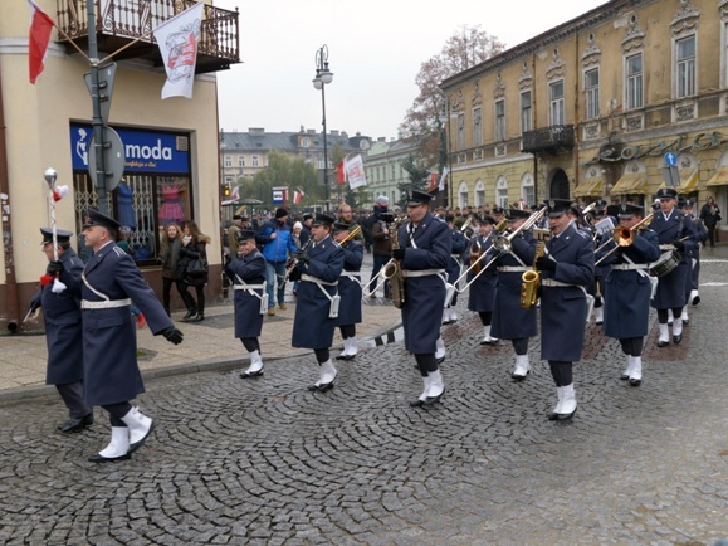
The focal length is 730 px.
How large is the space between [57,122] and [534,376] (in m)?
8.79

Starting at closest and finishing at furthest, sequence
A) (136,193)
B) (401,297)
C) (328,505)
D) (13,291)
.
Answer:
(328,505) < (401,297) < (13,291) < (136,193)

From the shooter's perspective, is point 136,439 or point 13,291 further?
point 13,291

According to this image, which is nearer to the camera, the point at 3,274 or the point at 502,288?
the point at 502,288

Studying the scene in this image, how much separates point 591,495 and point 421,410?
94.7 inches

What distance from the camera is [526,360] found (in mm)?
8252

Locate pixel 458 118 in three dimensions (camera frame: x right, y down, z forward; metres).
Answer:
(5.92, -9.67, 45.87)

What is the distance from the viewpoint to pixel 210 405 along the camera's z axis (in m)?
7.42

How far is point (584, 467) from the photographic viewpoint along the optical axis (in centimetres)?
522

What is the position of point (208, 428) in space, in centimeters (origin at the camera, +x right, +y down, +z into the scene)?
(-141, 140, 657)

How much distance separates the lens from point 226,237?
1817 centimetres

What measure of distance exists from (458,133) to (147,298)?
42211mm

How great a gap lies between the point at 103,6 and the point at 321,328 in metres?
7.52

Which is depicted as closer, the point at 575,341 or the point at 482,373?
the point at 575,341

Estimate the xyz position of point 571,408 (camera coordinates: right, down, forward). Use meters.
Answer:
(1.83, 1.19, 6.44)

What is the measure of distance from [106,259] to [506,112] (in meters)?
37.0

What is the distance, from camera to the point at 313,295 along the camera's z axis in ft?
26.6

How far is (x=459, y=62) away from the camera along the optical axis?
162ft

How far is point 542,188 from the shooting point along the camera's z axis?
37.5 meters

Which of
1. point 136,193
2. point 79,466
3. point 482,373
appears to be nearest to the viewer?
point 79,466

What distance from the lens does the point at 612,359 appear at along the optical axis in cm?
911

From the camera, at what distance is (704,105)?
1061 inches

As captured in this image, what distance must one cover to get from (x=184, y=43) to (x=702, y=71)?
22.3m
